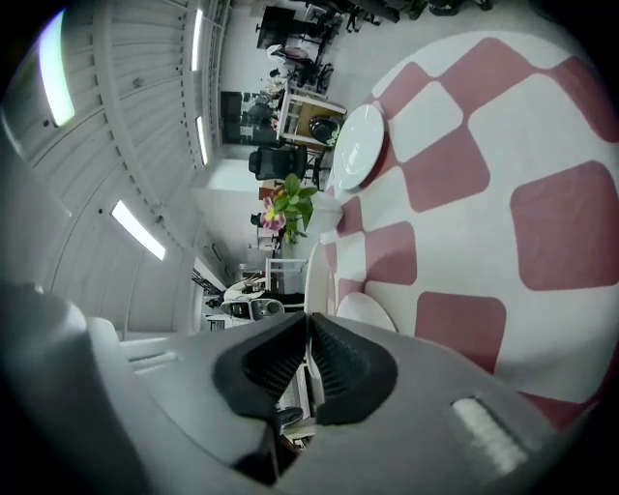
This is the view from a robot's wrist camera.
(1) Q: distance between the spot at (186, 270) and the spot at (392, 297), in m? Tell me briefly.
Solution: Just about 4.17 m.
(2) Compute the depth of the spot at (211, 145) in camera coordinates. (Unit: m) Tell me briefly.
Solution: About 3.53 m.
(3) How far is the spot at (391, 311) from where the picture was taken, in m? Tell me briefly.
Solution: 0.15 m or so.
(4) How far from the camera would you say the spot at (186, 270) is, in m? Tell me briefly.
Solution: The camera is 2.89 m from the spot at (186, 270).
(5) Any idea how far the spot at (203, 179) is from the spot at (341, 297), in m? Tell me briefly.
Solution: That's roughly 4.54 m.
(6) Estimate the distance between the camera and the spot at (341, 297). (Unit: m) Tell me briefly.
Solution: About 0.27 m.
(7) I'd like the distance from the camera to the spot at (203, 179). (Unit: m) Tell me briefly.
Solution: 3.25 m.
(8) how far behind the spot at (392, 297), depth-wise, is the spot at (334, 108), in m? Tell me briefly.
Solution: About 1.20 m further away.
